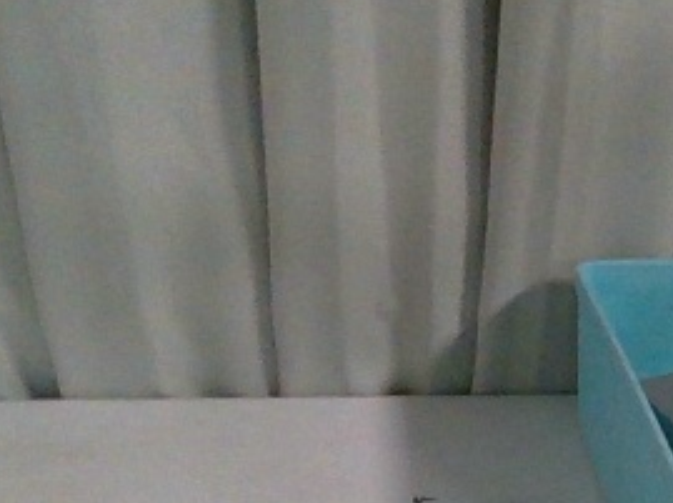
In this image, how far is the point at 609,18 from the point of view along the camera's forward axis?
0.49m

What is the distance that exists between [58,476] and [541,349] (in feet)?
0.94

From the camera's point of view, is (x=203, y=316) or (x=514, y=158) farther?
(x=203, y=316)

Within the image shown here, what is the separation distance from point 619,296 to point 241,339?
0.22m

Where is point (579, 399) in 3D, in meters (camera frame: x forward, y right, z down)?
(0.562, 0.140, 0.085)

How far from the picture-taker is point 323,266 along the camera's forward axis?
573 millimetres

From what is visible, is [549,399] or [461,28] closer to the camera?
[461,28]

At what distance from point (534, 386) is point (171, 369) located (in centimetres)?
22.2

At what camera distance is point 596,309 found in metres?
0.49

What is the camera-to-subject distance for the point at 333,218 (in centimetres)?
55.8

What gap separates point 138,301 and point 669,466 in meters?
0.33

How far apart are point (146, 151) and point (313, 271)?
11.0 cm

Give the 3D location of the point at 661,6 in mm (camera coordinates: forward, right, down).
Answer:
(492, 158, -119)

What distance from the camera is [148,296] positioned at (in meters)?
0.59

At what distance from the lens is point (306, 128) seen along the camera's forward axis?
531 mm

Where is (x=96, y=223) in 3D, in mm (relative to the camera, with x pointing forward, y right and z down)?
(565, -129, -13)

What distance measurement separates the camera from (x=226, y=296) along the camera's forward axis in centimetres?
59.1

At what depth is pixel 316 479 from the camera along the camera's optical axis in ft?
1.78

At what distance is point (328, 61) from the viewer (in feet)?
1.69

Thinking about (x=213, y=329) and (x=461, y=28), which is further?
(x=213, y=329)

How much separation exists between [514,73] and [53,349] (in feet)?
1.02
